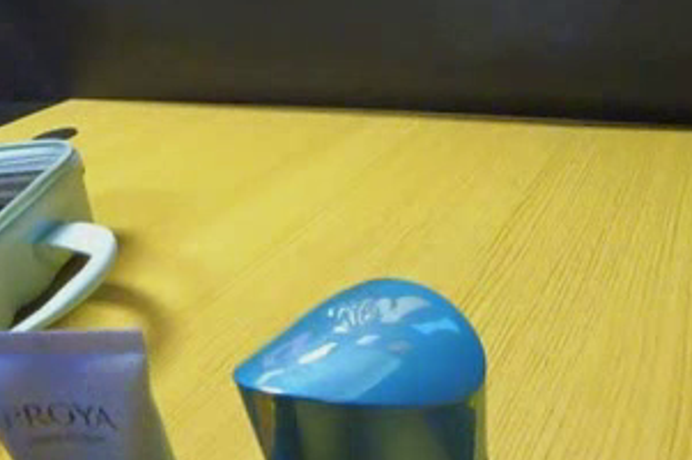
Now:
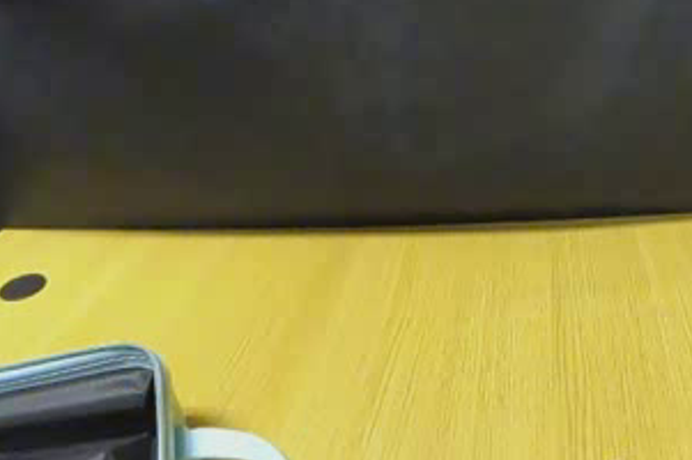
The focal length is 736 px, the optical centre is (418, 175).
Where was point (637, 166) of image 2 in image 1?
[671, 58]
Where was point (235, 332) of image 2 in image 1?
[203, 176]
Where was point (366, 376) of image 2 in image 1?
[290, 219]
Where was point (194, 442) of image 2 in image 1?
[66, 231]
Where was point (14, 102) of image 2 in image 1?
out of view
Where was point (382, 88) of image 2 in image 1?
out of view
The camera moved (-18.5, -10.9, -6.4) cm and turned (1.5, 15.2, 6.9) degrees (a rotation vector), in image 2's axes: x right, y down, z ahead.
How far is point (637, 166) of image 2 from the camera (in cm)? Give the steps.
Same point in image 1: (671, 58)
Lens distortion: too large to triangulate
Estimated depth: about 73.6 cm
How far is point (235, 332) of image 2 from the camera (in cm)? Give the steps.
Same point in image 1: (203, 176)
Lens distortion: too large to triangulate
Estimated depth: about 62.8 cm
